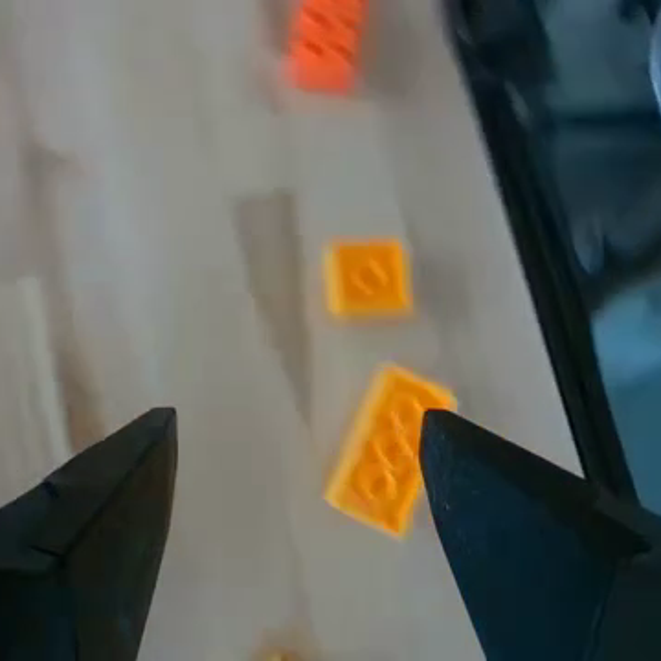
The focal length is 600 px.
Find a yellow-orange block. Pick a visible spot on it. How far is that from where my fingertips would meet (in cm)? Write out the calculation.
Where the fingertips would meet: pixel (310, 439), depth: about 11.0 cm
Yellow-orange block: pixel (375, 483), depth: about 24.9 cm
Ahead = object depth - fingertip depth = 24.9 - 11.0 = 13.9 cm
Right of the fingertips: about 4.0 cm
Down from the fingertips: about 4.3 cm
Distance = sqrt(ahead^2 + right^2 + down^2) = sqrt(13.9^2 + 4.0^2 + 4.3^2) = 15.1 cm
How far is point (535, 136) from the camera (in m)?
0.301
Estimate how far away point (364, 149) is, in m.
0.296
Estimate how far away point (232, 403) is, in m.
0.272
